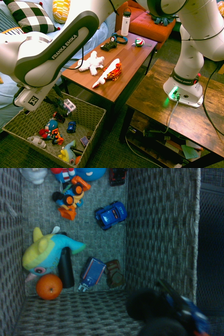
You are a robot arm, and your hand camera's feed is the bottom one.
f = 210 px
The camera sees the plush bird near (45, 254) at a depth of 53.9 cm.
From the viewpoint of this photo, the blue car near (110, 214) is 59.9 cm away.
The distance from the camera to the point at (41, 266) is 55.1 cm.
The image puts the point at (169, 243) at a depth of 45.4 cm.
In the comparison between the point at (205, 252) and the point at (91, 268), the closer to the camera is the point at (91, 268).
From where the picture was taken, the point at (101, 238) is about 64.4 cm away.
